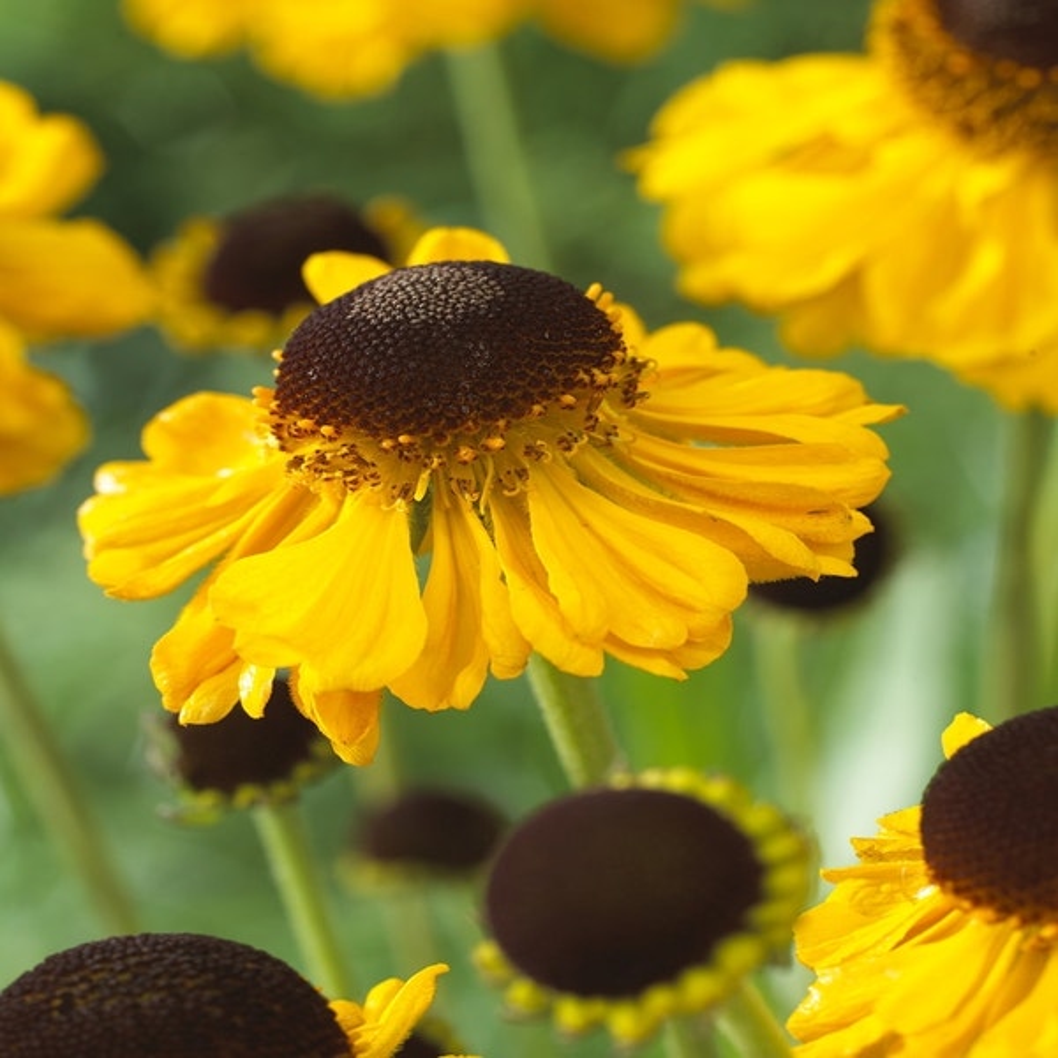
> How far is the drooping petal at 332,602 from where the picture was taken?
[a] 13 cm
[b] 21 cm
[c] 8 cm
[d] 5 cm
b
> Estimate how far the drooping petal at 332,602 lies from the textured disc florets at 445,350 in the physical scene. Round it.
2 cm
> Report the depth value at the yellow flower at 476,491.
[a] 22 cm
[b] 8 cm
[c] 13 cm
a
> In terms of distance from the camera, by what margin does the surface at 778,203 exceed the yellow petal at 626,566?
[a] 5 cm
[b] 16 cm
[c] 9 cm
c
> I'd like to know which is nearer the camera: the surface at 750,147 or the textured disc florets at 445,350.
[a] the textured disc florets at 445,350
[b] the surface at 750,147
a
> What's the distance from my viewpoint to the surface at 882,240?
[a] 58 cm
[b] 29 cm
b
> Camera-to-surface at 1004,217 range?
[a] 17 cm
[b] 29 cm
b
